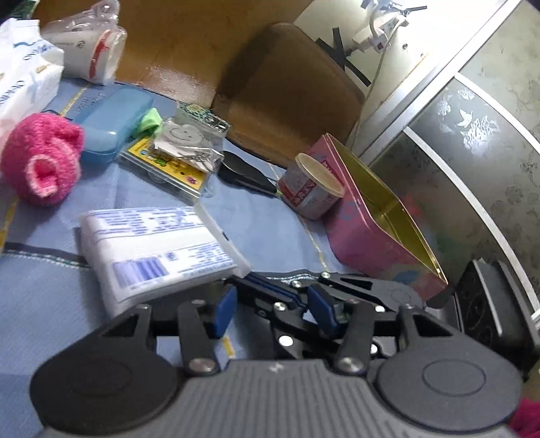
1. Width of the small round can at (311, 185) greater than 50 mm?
Yep
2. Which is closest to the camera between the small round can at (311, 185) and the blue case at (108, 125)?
blue case
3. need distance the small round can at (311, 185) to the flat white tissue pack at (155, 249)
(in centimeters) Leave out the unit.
21.2
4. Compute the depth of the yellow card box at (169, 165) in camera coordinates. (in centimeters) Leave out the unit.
20.4
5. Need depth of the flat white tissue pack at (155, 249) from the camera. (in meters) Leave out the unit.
0.130
